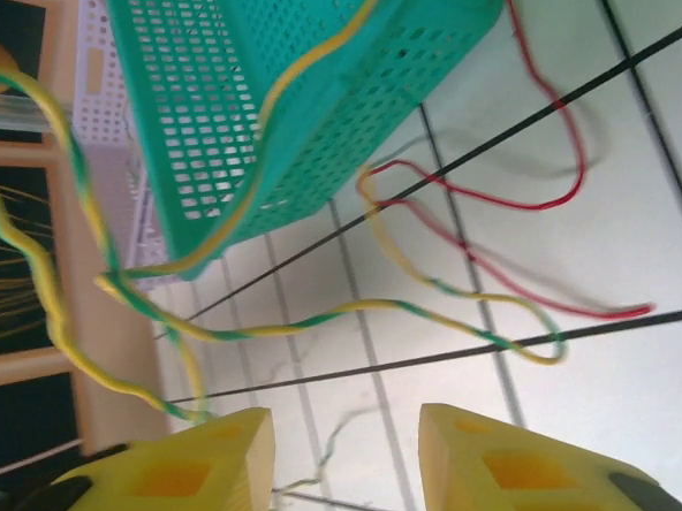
**Give me the depth of the point at (x=151, y=259). I need it in centimeters. Tell me briefly.**
49.9 centimetres, roughly.

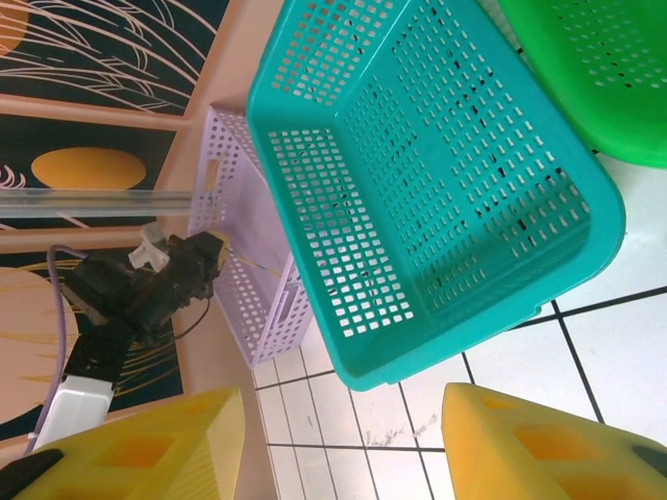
**Give me the depth of the point at (x=500, y=472). I need it in centimeters. Tell me briefly.**
6.2 centimetres, roughly.

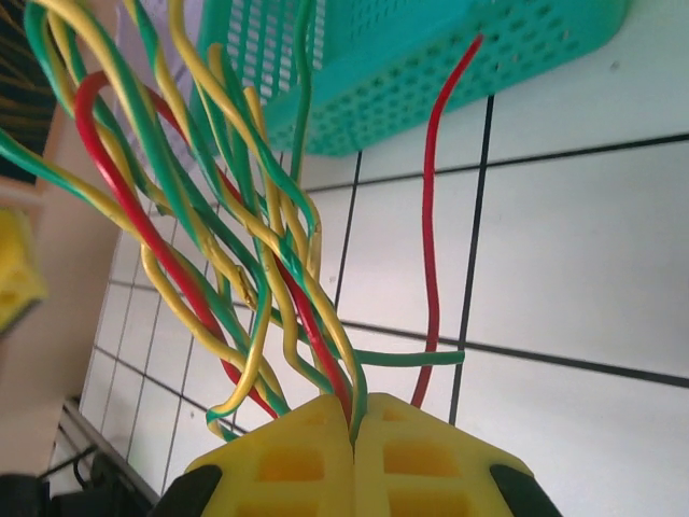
**Give me the depth of the point at (x=656, y=273). I need it in centimeters. Tell me briefly.**
17.3 centimetres, roughly.

